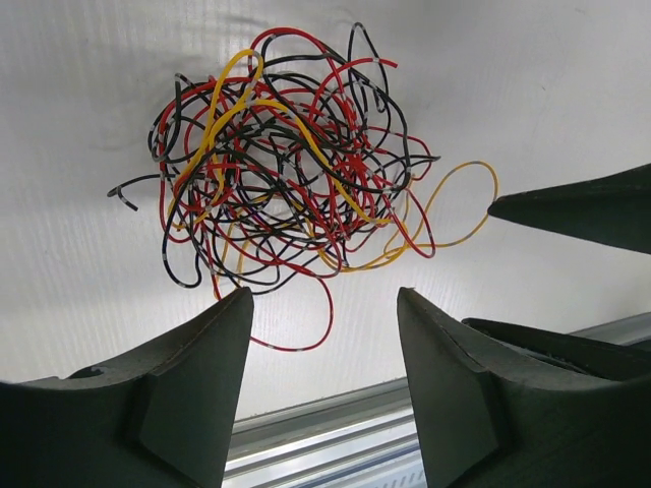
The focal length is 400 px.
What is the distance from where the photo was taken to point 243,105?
0.152 m

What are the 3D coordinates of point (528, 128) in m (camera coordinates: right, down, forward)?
(0.135, -0.081, 0.241)

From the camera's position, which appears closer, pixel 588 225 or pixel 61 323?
pixel 588 225

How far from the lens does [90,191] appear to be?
0.170 meters

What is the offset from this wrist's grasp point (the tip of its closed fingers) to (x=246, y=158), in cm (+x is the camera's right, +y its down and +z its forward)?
(-2.6, -5.8, 1.4)

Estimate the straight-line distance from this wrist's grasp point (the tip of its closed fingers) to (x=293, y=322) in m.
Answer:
0.101

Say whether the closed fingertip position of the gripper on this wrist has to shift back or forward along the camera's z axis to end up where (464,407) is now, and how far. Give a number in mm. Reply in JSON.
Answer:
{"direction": "back", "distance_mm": 73}

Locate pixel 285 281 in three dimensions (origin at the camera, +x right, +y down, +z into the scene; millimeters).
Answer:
(-16, 13, 228)

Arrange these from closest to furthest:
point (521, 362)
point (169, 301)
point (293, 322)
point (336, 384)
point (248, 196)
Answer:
point (521, 362) < point (248, 196) < point (169, 301) < point (293, 322) < point (336, 384)

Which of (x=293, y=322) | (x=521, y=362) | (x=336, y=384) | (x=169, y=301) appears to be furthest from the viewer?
(x=336, y=384)

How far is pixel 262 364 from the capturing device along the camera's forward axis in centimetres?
25.5

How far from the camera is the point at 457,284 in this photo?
28.6 cm

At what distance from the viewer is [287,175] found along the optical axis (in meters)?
0.195

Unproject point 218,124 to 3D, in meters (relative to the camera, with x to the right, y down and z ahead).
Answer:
(-0.037, -0.052, 0.153)

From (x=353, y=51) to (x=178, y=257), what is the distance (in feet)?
0.429

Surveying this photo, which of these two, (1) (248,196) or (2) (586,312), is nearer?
(1) (248,196)

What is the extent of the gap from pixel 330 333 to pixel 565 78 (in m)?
0.216

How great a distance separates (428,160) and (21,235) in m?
0.203

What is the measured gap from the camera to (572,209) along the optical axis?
0.448 feet

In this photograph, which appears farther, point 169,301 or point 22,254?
point 169,301

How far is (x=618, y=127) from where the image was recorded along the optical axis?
0.266m

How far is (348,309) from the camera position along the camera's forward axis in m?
0.259

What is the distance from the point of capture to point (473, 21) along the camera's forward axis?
19.5 centimetres

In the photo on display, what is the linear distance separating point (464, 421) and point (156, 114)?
15.9cm

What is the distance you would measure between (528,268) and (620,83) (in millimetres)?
141

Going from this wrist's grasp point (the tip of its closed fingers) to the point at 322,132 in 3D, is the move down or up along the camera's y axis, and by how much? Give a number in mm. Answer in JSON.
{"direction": "up", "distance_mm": 75}

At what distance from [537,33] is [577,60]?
39mm
